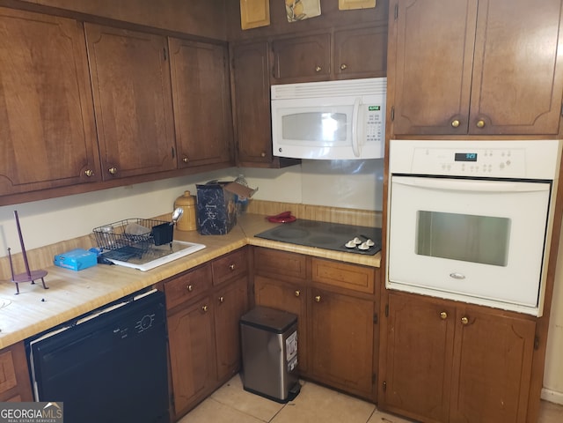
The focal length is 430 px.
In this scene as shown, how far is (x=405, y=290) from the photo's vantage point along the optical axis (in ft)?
6.87

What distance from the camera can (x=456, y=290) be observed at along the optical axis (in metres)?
1.95

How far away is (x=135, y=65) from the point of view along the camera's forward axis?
7.07ft

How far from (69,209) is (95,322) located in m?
0.79

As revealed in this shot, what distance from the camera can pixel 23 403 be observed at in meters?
1.56

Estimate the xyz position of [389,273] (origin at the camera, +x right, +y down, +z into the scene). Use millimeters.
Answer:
(530, 305, 2115)

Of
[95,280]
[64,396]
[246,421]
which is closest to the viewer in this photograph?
[64,396]

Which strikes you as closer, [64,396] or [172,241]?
[64,396]

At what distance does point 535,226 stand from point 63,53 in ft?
6.89

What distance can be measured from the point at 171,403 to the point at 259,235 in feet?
3.32

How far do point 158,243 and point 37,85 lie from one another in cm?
90

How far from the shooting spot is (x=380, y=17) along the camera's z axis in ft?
7.06

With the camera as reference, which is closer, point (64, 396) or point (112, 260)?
point (64, 396)

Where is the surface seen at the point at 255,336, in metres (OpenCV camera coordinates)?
(-0.15, 0.71, 2.44)

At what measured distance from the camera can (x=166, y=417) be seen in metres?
2.15

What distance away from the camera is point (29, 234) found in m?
2.10

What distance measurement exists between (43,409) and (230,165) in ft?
5.52

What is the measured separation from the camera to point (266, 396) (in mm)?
2486

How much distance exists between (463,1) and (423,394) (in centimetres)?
183

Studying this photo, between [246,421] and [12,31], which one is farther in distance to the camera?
[246,421]

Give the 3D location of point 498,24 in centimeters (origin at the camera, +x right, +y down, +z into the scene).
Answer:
(85, -73, 168)

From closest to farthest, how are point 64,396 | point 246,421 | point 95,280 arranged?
point 64,396 → point 95,280 → point 246,421

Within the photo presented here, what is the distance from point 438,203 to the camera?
6.25ft
